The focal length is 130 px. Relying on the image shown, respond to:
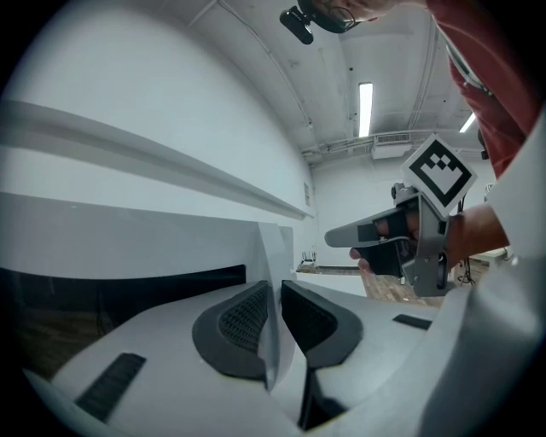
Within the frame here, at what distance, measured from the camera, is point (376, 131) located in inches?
90.24

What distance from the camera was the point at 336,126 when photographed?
92.37 inches

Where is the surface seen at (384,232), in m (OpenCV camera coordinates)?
(0.118, 0.016, 0.114)

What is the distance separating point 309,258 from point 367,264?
284.1 centimetres

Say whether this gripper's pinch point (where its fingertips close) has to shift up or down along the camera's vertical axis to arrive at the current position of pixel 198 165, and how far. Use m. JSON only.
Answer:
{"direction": "up", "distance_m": 0.413}

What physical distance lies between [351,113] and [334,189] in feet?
6.398

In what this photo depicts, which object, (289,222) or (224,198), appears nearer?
(224,198)

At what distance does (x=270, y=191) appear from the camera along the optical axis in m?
1.519

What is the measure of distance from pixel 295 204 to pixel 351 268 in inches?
89.75

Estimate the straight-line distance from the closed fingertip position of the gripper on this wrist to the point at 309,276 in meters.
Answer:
0.689

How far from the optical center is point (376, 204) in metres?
2.768

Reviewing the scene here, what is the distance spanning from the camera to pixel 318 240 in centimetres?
346.0

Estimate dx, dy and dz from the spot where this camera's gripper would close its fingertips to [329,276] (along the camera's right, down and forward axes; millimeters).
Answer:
(300, 274, 540)

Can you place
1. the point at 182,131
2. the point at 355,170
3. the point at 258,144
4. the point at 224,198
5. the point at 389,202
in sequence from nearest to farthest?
the point at 182,131 → the point at 224,198 → the point at 258,144 → the point at 389,202 → the point at 355,170

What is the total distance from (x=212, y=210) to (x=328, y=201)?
10.562ft

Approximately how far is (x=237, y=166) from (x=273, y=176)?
653mm

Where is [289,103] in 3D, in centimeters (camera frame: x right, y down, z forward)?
(25.5, -191.2, 173.7)

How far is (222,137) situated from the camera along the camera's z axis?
90.5cm

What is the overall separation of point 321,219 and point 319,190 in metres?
0.859

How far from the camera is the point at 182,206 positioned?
75.6 centimetres

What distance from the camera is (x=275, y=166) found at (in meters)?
1.685

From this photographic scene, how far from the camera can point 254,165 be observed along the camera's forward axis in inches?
50.20

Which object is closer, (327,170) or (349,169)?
(349,169)

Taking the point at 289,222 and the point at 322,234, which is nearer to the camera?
the point at 289,222

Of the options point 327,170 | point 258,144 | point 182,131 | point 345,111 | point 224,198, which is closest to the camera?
point 182,131

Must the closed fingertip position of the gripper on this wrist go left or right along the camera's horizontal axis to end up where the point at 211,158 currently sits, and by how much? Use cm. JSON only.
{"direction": "left", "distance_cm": 45.6}

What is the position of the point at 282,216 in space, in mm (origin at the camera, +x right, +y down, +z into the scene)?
(137, -19, 2090)
